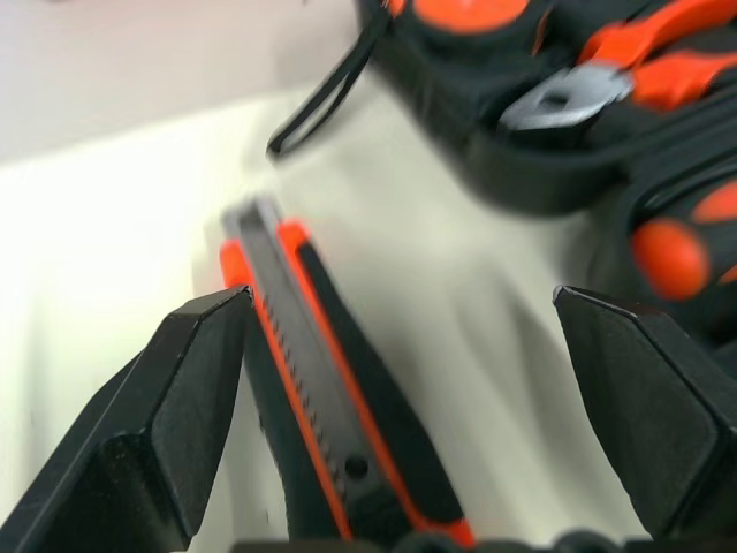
Which one is closer up, the orange-and-black utility knife at (323, 404) or the surface at (420, 24)? -> orange-and-black utility knife at (323, 404)
I'd like the distance from the camera to the surface at (508, 422). Give it in m. -> 0.114
Please give distance of the surface at (420, 24) from the orange-and-black utility knife at (323, 404). Give it in m. -> 0.145
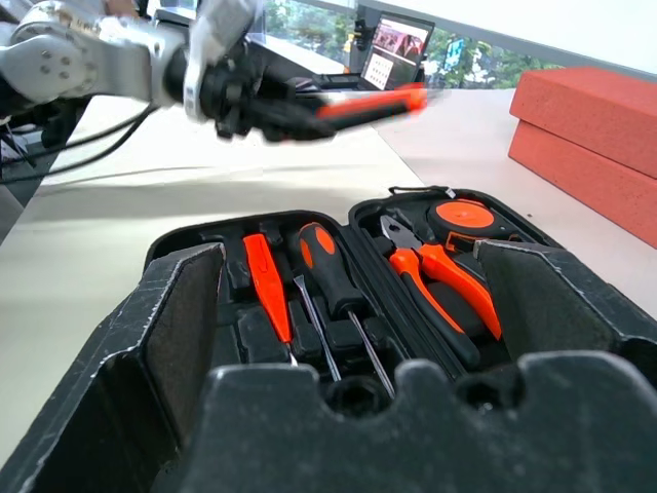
I'd like the distance from the camera to the slim orange screwdriver at (269, 293). Give it in m. -> 0.257
Please give distance of the black-and-orange screwdriver at (322, 273) from the slim orange screwdriver at (269, 293). Give it in m. -> 0.039
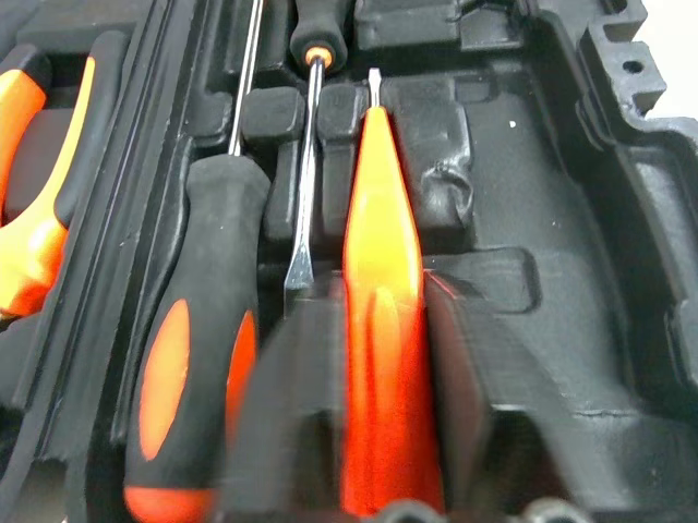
I'd like the distance from the camera to the black-and-orange handle at (185, 360). Give it in m. -> 0.090
Please give distance of the surface at (421, 320) from the slim orange screwdriver at (378, 252). Give it in m. -> 0.018
